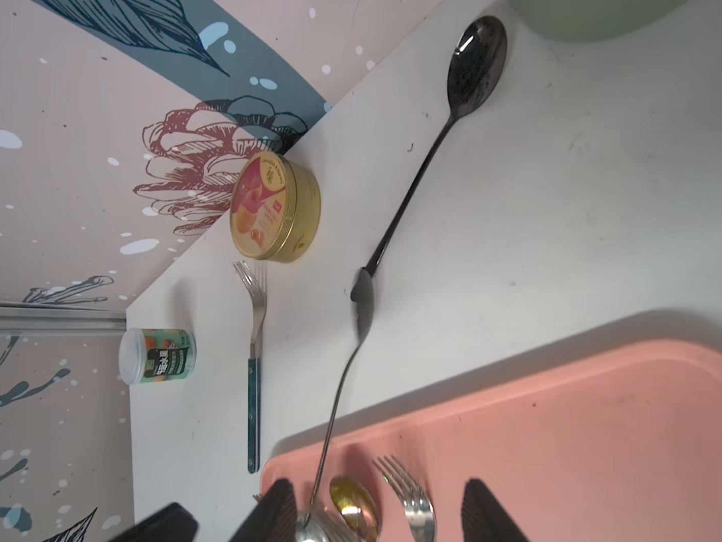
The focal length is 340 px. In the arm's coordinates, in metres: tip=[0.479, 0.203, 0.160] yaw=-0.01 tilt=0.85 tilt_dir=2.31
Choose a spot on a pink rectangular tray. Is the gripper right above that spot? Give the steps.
Pink rectangular tray: at (635, 452)
Spot straight below the gripper: (524, 417)
Gap right in the picture ≈ 0.053 m
Gap up in the picture ≈ -0.010 m
Picture right, in the arm's axes = (cos(yaw), sin(yaw)) = (cos(-0.01), sin(-0.01)) = (1.000, -0.010)
Picture up, in the arm's axes = (-sin(yaw), cos(yaw)) = (0.010, 1.000)
Move = gap right × picture right + gap up × picture up = 0.053 × (1.000, -0.010) + (-0.010) × (0.010, 1.000) = (0.053, -0.011) m
New position = tip + move = (0.479, 0.203) + (0.053, -0.011) = (0.532, 0.192) m
Distance to move = √(0.053² + (-0.011)²) = 0.054 m
Lined up (within 0.02 m)? 0.054 ≥ 0.02, so no
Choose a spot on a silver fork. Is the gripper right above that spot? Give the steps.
Silver fork: at (414, 499)
Spot straight below the gripper: (524, 417)
Gap right in the picture ≈ -0.079 m
Gap up in the picture ≈ -0.064 m
Picture right, in the arm's axes = (cos(yaw), sin(yaw)) = (cos(-0.01), sin(-0.01)) = (1.000, -0.010)
Picture up, in the arm's axes = (-sin(yaw), cos(yaw)) = (0.010, 1.000)
Move = gap right × picture right + gap up × picture up = -0.079 × (1.000, -0.010) + (-0.064) × (0.010, 1.000) = (-0.080, -0.063) m
New position = tip + move = (0.479, 0.203) + (-0.080, -0.063) = (0.399, 0.140) m
Distance to move = √((-0.080)² + (-0.063)²) = 0.102 m
Lined up (within 0.02 m)? 0.102 ≥ 0.02, so no
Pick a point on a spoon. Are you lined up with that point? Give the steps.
Spoon: at (353, 501)
Spot straight below the gripper: (524, 417)
Gap right in the picture ≈ -0.121 m
Gap up in the picture ≈ -0.070 m
Picture right, in the arm's axes = (cos(yaw), sin(yaw)) = (cos(-0.01), sin(-0.01)) = (1.000, -0.010)
Picture up, in the arm's axes = (-sin(yaw), cos(yaw)) = (0.010, 1.000)
Move = gap right × picture right + gap up × picture up = -0.121 × (1.000, -0.010) + (-0.070) × (0.010, 1.000) = (-0.122, -0.069) m
New position = tip + move = (0.479, 0.203) + (-0.122, -0.069) = (0.357, 0.134) m
Distance to move = √((-0.122)² + (-0.069)²) = 0.140 m
Lined up (within 0.02 m)? 0.140 ≥ 0.02, so no
